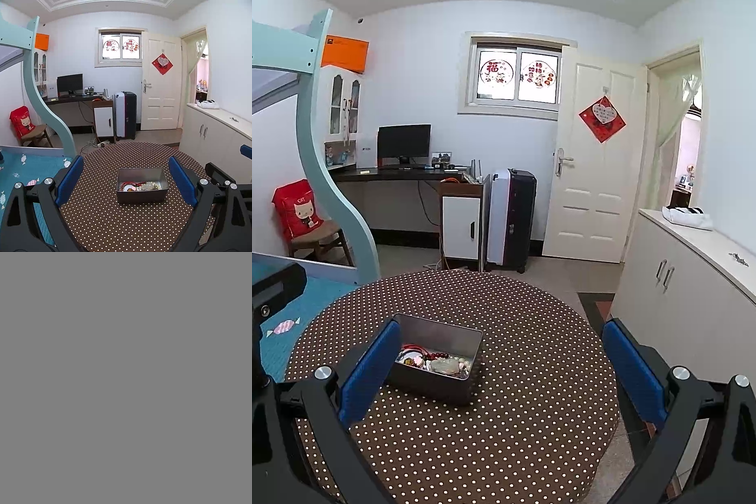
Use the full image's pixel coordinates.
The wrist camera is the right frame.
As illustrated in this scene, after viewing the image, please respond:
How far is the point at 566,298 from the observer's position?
1.793 m

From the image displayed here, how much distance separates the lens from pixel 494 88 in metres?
1.998

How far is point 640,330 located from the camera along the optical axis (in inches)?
43.53

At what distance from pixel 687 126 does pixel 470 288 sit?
498.6 cm

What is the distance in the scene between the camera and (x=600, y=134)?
1.911 meters

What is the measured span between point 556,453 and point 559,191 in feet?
6.927

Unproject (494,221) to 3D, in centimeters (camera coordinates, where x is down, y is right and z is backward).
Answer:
(-23.0, -7.0, -188.9)

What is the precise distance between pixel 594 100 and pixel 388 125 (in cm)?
186.3

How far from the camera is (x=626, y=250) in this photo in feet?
7.669

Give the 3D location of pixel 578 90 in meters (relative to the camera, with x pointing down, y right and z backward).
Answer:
(-1.388, 0.652, -1.769)

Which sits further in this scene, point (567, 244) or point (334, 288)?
point (567, 244)

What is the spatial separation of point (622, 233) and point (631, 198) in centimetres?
36.1

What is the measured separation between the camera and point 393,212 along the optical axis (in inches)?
92.85

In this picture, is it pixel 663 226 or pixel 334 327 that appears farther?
pixel 663 226

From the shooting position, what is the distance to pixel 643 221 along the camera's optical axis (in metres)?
1.171

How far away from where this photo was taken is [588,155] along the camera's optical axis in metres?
1.999

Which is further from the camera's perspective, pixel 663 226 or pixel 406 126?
pixel 406 126
